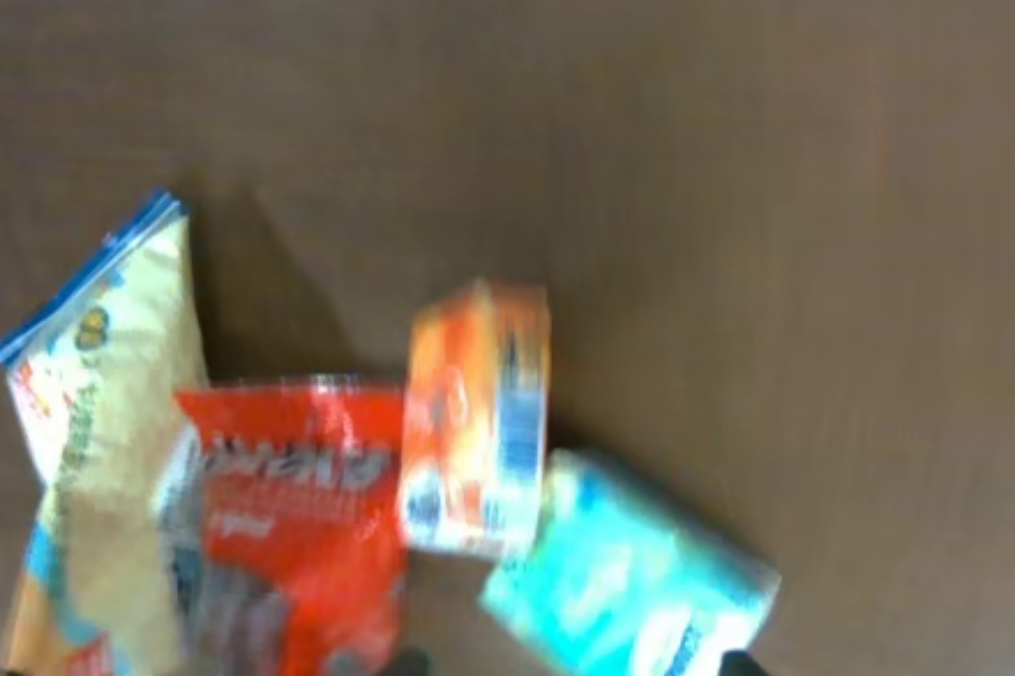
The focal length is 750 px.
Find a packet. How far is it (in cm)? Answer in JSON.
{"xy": [478, 335], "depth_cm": 22.0}
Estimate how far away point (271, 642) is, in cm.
24.3
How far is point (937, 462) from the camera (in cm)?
20.8
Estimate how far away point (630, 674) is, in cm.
21.1
